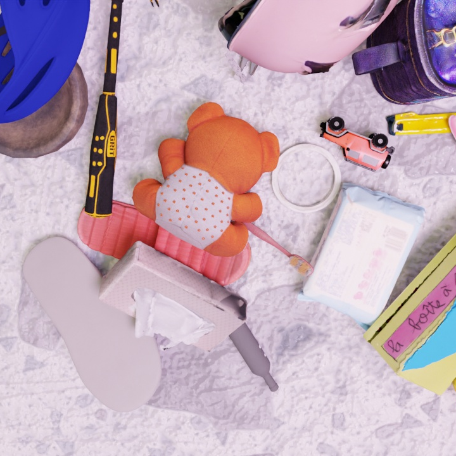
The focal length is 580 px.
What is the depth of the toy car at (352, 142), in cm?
75.0
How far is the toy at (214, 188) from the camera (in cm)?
74.3
